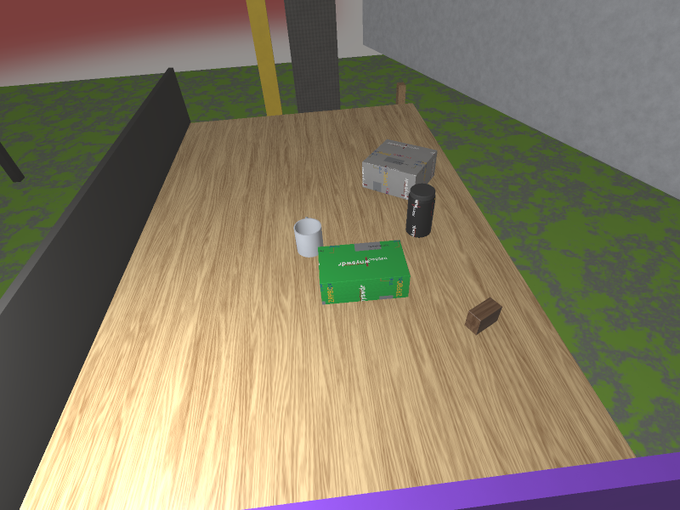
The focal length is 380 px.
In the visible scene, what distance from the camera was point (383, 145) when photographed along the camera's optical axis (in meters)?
1.32

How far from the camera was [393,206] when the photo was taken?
1217mm

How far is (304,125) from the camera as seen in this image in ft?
5.56

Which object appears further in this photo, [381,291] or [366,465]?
[381,291]

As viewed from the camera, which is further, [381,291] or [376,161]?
[376,161]

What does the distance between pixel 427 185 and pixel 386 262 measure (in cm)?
26.8

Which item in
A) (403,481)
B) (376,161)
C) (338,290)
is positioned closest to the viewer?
(403,481)

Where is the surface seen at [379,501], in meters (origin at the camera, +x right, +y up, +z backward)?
(0.033, -0.206, -0.320)

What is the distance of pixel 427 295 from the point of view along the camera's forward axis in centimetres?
94.1

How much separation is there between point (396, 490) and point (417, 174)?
983 mm

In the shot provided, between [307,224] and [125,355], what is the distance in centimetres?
54.4

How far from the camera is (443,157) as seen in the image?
4.687ft

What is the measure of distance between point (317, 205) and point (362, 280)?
1.438ft

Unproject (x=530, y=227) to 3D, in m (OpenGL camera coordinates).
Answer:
(1.140, 0.165, -2.281)

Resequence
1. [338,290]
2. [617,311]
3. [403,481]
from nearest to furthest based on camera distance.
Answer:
[403,481] → [338,290] → [617,311]

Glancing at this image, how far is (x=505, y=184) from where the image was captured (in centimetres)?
262.2

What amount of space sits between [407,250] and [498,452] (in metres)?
0.54

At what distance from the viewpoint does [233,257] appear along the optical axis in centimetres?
107.7

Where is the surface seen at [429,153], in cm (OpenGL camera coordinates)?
(29.6, 33.6, -126.2)

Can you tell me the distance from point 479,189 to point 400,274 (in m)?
1.94

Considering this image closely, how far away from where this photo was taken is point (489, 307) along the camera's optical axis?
0.84m

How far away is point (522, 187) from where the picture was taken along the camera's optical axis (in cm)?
259.0

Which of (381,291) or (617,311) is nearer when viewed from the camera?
(381,291)
